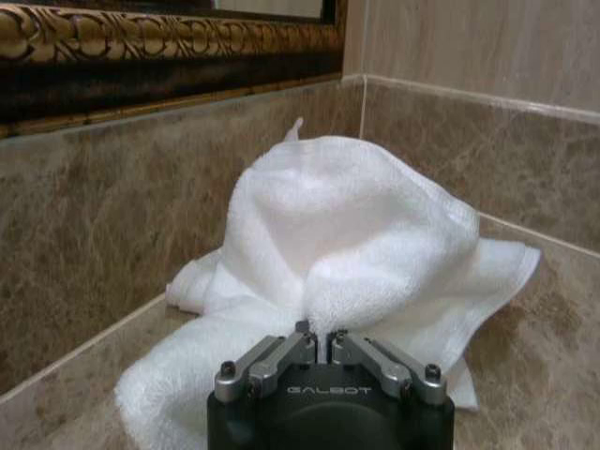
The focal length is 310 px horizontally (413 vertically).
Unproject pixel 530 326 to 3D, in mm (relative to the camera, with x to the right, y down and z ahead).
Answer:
(202, 65, 266)

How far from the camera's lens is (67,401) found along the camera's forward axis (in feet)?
0.609

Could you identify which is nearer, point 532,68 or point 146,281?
point 146,281

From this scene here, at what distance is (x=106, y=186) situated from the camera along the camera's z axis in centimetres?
20.1

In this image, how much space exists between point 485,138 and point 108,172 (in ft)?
1.337

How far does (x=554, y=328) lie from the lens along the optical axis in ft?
0.869

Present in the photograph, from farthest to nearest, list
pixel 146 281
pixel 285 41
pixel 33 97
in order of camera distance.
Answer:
pixel 285 41 → pixel 146 281 → pixel 33 97

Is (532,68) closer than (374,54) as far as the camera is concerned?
Yes

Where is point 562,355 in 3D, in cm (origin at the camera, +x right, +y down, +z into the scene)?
(21.1, 7.7, 24.3)

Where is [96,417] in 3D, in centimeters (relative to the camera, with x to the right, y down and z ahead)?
(-12.2, 8.4, 18.1)

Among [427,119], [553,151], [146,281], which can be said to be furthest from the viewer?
[427,119]

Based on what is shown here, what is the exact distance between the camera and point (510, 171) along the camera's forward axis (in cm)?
37.2

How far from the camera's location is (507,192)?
379 millimetres

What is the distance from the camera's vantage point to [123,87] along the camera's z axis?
19.8 cm

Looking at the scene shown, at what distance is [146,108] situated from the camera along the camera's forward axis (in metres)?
0.215

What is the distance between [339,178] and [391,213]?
39 millimetres

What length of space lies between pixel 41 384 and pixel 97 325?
0.037 metres

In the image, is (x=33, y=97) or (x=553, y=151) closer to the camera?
(x=33, y=97)

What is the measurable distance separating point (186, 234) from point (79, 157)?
89 mm

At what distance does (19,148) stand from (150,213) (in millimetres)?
79

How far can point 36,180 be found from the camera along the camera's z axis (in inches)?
6.78

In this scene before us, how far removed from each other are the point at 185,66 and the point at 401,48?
0.327 m

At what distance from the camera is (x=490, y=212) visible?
1.294ft
